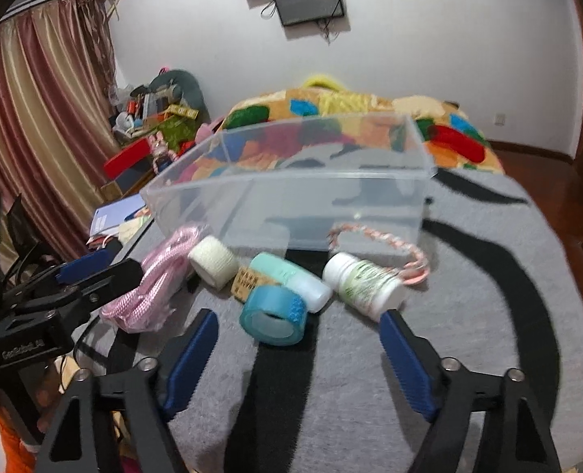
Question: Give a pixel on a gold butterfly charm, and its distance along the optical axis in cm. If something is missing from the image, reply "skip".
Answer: skip

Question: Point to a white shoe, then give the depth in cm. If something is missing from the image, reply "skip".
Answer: skip

Question: Estimate the camera's range to the spot at <150, 193>. I need it in cm.
Answer: 21.7 centimetres

Question: Give a pixel on the blue tape roll, and its distance along the optical axis in cm. If something is missing from the image, reply "skip".
Answer: <273, 314>, 13.6 centimetres

